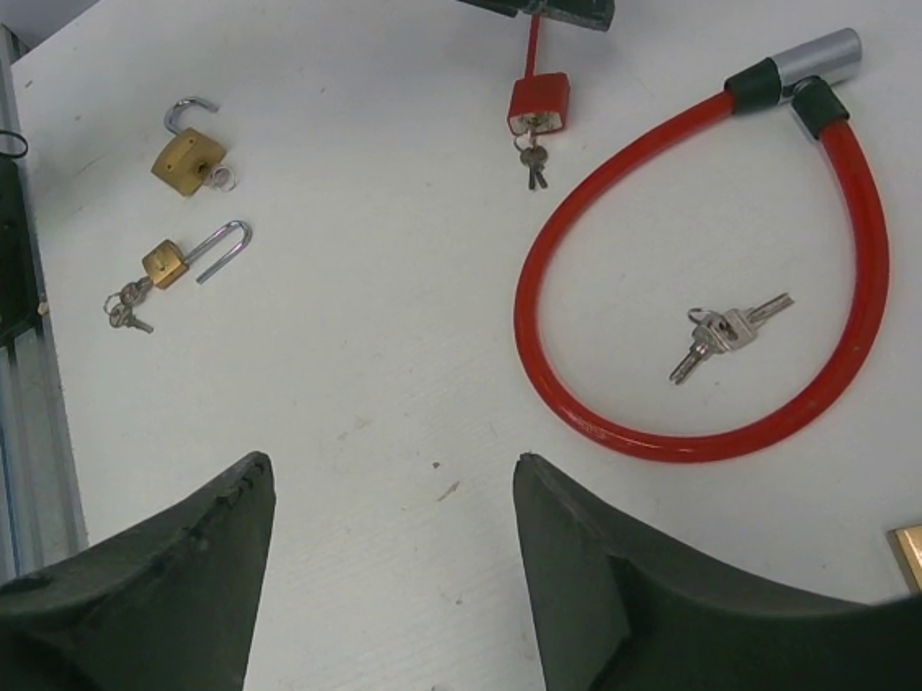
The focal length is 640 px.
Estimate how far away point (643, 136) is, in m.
0.359
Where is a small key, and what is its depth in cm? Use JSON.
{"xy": [121, 317], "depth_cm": 46.6}
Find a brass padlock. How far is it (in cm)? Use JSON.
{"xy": [190, 165], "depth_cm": 47.6}
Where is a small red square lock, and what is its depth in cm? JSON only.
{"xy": [538, 108], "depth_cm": 37.8}
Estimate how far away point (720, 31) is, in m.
0.375
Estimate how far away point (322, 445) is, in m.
0.377
